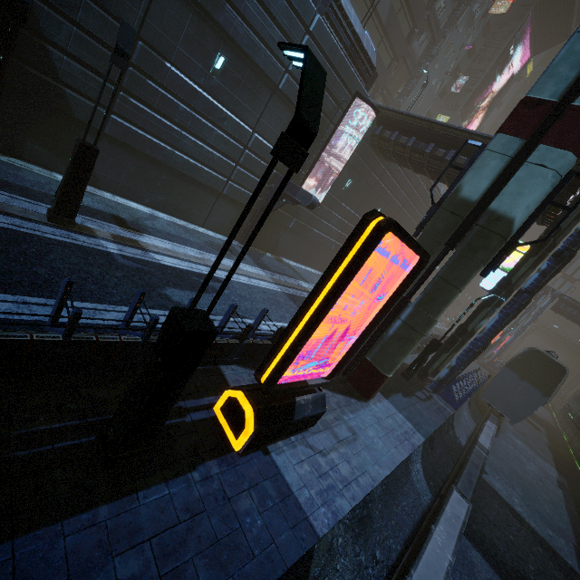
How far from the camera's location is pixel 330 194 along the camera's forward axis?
21359mm

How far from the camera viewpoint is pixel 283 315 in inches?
489

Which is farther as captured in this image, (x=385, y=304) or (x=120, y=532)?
(x=385, y=304)

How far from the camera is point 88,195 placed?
38.0 ft

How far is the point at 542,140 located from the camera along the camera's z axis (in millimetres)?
7910

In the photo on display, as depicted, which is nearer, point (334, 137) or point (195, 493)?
point (195, 493)

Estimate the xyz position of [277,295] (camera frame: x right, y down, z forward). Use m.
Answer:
(-0.60, 0.29, 14.24)

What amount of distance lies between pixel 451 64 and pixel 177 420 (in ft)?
172

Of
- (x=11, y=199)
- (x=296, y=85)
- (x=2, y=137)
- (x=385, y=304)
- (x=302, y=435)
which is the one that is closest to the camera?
(x=385, y=304)

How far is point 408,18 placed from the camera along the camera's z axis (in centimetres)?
2792

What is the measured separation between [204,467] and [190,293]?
19.1ft

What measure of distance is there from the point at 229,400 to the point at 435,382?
13295 millimetres

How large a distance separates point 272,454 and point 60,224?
8.64m

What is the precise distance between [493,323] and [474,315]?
0.86 meters

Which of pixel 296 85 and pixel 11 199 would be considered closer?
pixel 11 199

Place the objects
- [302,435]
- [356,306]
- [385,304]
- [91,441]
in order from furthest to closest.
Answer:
[356,306] > [302,435] > [385,304] > [91,441]

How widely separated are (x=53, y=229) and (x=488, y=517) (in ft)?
55.7

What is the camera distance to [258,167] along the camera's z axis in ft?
54.5

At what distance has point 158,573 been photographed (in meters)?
3.40

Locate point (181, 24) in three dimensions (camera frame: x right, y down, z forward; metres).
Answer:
(-4.21, -10.33, 11.27)

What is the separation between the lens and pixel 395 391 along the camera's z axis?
12398mm

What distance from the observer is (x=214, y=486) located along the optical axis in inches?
182

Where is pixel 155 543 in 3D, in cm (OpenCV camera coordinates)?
(-168, 316, 361)
